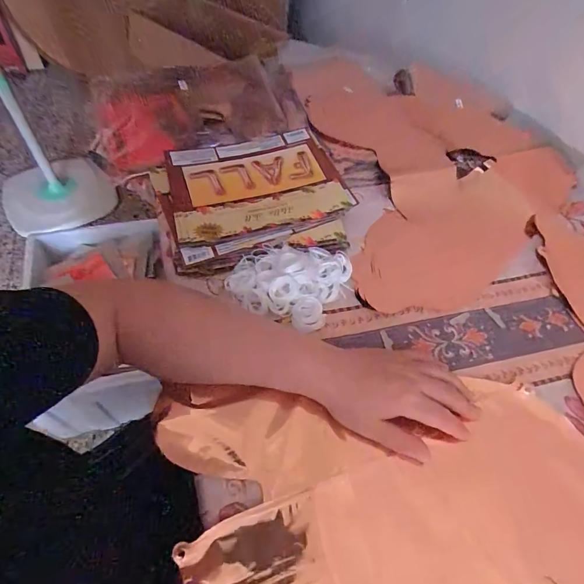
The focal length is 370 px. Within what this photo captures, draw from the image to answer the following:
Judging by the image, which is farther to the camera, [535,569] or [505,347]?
[505,347]

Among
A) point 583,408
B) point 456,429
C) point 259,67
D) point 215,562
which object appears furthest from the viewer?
point 259,67

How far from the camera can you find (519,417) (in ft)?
1.173

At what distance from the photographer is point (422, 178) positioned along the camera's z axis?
1.644 feet

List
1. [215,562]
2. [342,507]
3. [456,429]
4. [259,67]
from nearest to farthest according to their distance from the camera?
[215,562], [342,507], [456,429], [259,67]

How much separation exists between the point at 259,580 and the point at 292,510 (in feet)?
0.168

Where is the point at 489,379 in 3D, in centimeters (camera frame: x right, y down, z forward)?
(20.0, 8.9, 37.6)

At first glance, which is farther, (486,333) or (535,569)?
(486,333)

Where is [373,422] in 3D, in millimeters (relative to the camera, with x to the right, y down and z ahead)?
(72, 115, 327)

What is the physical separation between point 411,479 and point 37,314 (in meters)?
0.339

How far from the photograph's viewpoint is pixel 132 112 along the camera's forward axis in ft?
2.006

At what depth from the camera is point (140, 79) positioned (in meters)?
0.555

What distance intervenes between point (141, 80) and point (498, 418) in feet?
2.117

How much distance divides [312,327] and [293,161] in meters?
0.222

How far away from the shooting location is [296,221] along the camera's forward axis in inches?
17.11

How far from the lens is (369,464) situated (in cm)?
32.5

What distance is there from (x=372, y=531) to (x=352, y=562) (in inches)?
1.05

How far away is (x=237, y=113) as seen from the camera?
0.568 metres

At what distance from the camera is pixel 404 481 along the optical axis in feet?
1.062

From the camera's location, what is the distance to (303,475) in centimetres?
31.2

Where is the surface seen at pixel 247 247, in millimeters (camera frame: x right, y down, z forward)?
(-50, -50, 416)

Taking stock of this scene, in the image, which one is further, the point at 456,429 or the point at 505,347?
the point at 505,347

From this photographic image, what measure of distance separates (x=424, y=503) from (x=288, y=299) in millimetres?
220
